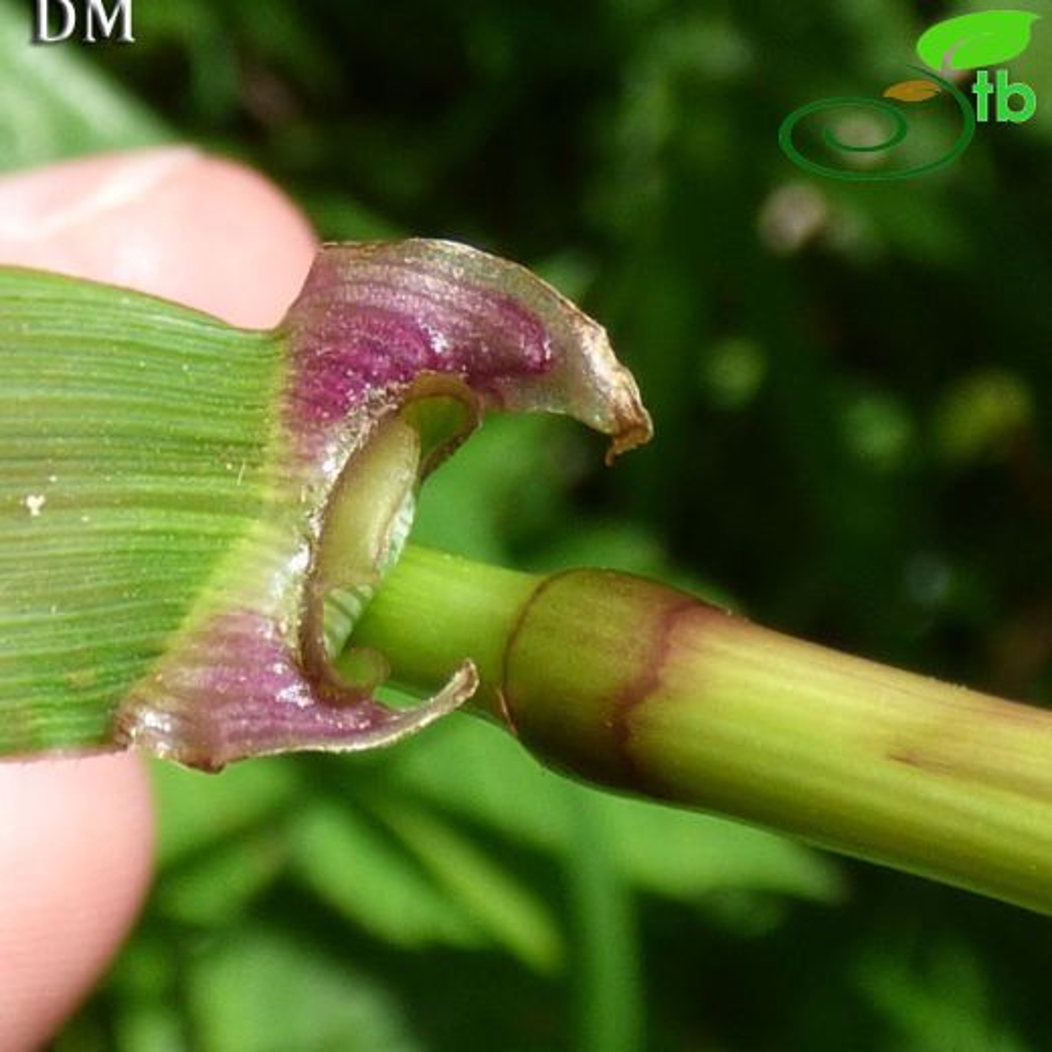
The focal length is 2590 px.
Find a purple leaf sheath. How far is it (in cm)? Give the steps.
Position in the image: (359, 490)
Opposite edges: (193, 765), (500, 259)
Size in pixels = √((500 - 193)² + (765 - 259)²) = 592 px
Physical size ≈ 1.6 cm
Distance from the camera = focal length × physical size / size in pixels = 2590 × 1.6 / 592 = 7.0 cm
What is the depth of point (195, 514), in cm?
7.1
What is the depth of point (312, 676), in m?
0.07
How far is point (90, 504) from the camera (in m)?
0.07
